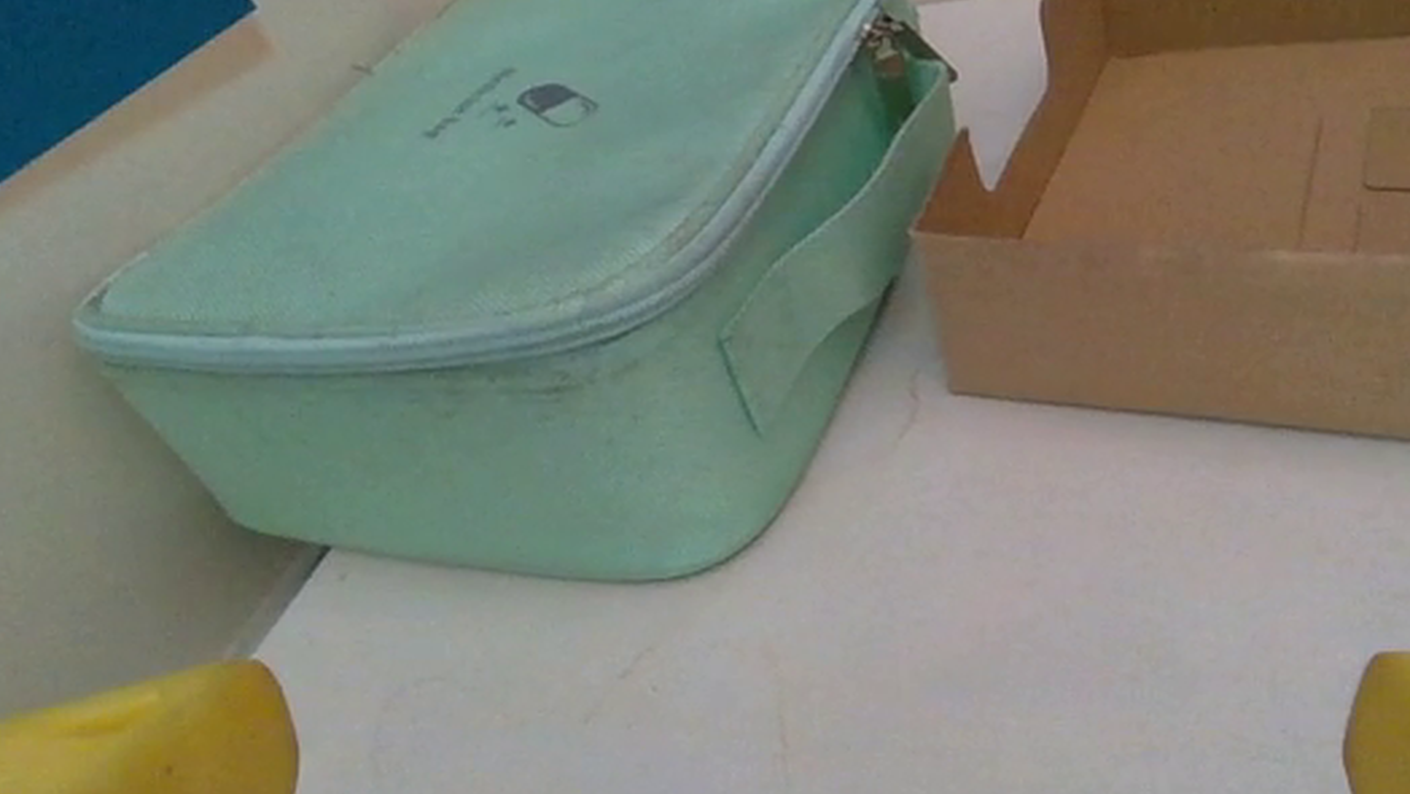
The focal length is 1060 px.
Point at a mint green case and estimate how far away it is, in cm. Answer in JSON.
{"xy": [536, 318], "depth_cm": 24.2}
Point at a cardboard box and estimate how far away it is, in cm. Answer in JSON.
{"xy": [1330, 178], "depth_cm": 33.8}
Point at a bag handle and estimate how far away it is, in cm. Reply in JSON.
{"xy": [846, 259], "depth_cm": 30.0}
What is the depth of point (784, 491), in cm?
29.3
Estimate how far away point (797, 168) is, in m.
0.289
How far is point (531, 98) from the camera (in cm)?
36.1
